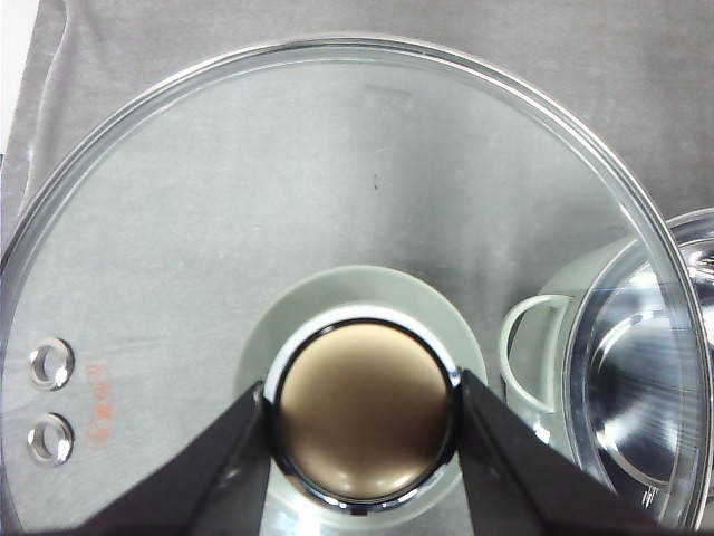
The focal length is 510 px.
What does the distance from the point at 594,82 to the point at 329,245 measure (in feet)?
0.998

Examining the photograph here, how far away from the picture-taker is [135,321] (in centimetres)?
45.4

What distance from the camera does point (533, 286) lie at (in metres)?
0.455

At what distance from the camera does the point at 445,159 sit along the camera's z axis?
485 mm

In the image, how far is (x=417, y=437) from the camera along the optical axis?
0.111 metres

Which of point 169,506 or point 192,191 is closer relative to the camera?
point 169,506

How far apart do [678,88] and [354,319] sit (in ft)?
1.709

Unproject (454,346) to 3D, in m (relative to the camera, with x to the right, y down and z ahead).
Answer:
(0.022, 0.021, 0.134)

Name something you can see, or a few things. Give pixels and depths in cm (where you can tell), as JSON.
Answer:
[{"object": "glass lid", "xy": [279, 201]}, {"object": "lid knob", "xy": [366, 417], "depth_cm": 11.0}]

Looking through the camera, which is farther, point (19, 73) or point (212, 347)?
point (19, 73)

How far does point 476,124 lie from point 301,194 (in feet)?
0.599

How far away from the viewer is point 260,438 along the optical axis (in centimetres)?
10.5

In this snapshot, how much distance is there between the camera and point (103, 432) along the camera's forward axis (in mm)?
431

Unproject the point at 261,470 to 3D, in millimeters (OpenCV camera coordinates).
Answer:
(-23, 43, 107)

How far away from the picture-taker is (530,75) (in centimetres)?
50.3

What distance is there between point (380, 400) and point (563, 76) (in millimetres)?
484

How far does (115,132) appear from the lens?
0.533ft

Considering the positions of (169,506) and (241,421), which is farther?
(241,421)
